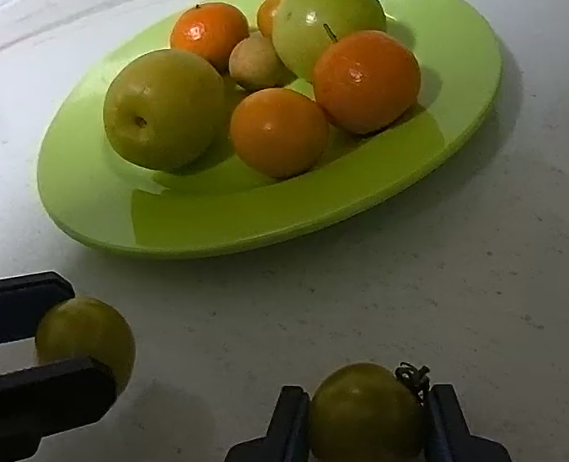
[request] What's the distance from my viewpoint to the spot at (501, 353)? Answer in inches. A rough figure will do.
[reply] The distance between the lens and the spot at (501, 353) is 5 in.
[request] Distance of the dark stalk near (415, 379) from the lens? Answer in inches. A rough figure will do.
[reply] Seen from the camera, the dark stalk near (415, 379) lies at a depth of 4 in.
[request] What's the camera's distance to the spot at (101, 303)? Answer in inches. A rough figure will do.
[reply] The spot at (101, 303) sits 5 in from the camera.
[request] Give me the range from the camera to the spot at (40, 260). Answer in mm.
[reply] The z-distance from the camera to the spot at (40, 260) is 205 mm.
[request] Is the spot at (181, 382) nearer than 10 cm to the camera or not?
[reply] no
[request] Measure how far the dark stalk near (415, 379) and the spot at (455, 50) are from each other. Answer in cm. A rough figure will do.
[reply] The distance separating the dark stalk near (415, 379) and the spot at (455, 50) is roughly 15 cm.
